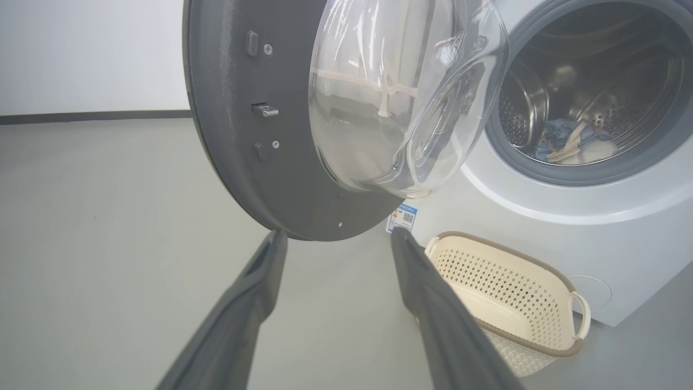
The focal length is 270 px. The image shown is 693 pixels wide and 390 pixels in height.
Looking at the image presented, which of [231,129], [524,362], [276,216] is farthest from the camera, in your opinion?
[524,362]

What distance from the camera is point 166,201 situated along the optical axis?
0.85m

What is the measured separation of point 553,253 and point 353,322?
0.44 meters

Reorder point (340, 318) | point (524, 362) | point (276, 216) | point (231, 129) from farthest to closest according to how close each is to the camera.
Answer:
point (340, 318) > point (524, 362) > point (276, 216) > point (231, 129)

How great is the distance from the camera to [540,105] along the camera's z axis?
0.66 metres

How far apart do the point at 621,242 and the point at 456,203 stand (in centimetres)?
30.2

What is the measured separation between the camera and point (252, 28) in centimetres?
17.5

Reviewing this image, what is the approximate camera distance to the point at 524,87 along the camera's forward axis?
670mm

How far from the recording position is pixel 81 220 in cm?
74.1

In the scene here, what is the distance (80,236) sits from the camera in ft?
2.27

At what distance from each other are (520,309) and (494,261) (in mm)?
124

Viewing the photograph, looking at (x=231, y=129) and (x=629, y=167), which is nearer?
(x=231, y=129)

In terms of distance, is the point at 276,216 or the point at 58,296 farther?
the point at 58,296

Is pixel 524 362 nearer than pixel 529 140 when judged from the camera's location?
Yes

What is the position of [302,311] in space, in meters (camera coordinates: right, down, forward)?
(-0.093, 0.262, 0.565)

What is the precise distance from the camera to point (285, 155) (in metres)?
0.24

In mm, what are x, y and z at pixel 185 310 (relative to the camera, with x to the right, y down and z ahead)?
(-336, 253, 546)

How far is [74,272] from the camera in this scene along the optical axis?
596 millimetres

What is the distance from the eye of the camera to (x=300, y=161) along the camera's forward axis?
258mm

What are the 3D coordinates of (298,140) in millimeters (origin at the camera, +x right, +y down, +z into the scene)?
(-45, -45, 245)

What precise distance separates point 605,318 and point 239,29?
2.731ft

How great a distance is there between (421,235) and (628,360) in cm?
48.4

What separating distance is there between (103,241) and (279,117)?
2.538ft
